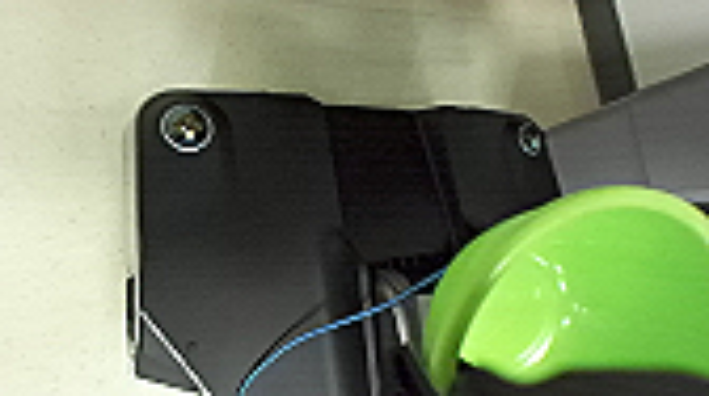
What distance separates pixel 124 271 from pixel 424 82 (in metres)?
0.767

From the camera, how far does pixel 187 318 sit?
0.392m

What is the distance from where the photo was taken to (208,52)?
29.65 inches

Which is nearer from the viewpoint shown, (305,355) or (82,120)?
(305,355)

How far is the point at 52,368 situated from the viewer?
58.4 cm

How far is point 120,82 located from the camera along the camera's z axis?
68.7 cm

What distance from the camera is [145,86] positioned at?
0.702 meters

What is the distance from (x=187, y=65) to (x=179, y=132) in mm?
382

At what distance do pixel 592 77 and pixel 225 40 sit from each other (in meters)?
1.121

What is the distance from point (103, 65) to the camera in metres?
0.682

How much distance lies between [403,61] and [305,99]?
0.523 metres

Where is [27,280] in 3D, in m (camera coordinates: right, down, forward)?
(-0.507, 0.128, 0.592)

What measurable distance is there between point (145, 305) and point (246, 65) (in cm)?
54.9

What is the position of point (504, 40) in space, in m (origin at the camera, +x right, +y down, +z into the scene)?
(0.424, -0.449, 1.084)

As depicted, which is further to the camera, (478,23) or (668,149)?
(478,23)

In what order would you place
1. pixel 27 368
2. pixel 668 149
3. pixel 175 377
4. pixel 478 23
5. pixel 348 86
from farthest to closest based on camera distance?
pixel 478 23, pixel 348 86, pixel 668 149, pixel 27 368, pixel 175 377

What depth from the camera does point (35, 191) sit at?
24.27 inches

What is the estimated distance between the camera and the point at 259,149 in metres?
0.462

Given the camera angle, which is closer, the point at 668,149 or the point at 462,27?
the point at 668,149

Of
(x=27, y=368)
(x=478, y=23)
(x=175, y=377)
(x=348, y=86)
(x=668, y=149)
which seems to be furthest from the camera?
(x=478, y=23)

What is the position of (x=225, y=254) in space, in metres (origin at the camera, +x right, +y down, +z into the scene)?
(-0.141, 0.063, 0.420)

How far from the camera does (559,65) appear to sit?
45.85 inches

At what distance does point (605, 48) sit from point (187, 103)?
3.951 ft
